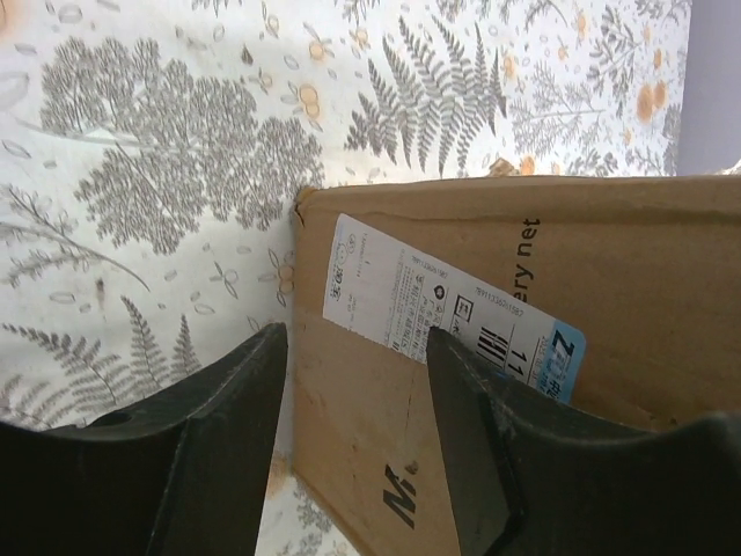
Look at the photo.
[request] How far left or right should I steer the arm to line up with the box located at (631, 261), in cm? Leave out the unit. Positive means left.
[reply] -6.2
